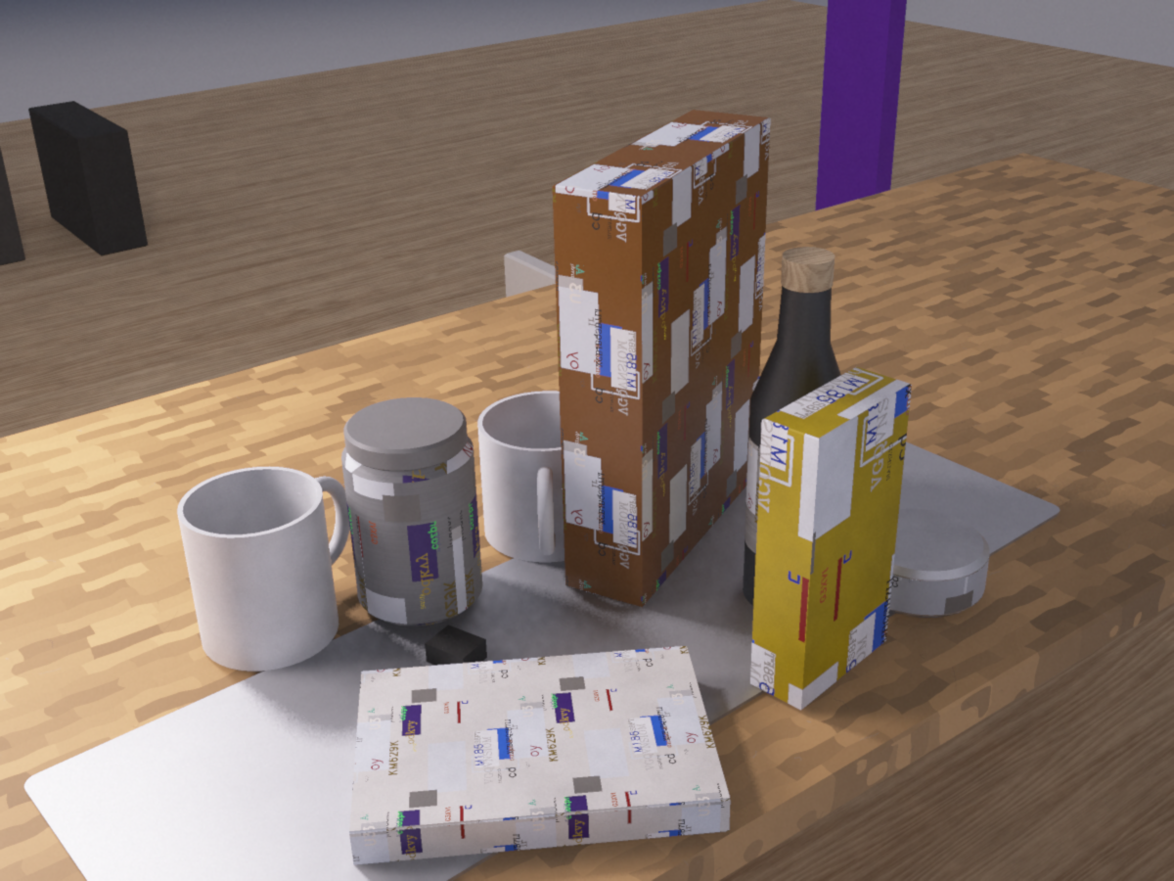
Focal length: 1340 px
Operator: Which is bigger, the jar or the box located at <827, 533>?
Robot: the box
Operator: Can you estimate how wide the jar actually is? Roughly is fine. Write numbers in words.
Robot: eight centimetres
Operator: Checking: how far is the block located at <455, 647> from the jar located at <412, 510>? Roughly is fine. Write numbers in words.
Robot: nine centimetres
